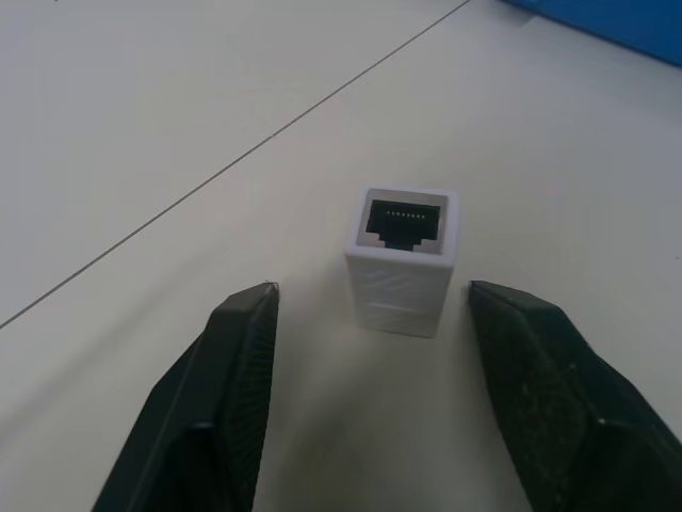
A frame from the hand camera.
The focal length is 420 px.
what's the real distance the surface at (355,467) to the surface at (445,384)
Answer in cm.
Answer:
around 2.8 cm
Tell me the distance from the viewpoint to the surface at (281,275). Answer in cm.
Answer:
around 11.8 cm
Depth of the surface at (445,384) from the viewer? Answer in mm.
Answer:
around 98 mm
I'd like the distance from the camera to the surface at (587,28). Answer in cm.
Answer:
around 17.5 cm
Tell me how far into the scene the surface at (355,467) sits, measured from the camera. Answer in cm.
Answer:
around 9.0 cm
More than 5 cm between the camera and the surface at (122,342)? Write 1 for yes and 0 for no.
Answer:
1
